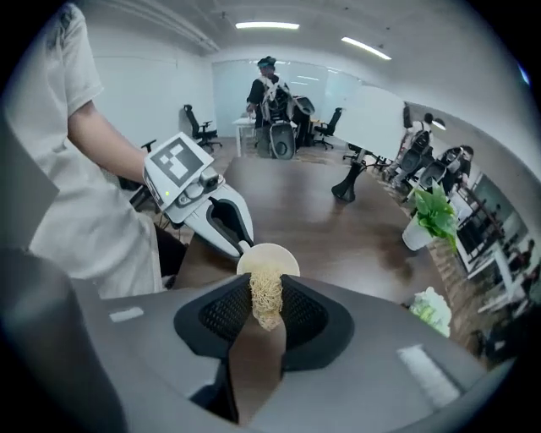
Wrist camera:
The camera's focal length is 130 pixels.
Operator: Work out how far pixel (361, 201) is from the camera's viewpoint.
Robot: 17.1 inches
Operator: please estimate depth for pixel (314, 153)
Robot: 120.5 inches
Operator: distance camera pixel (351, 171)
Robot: 15.5 inches
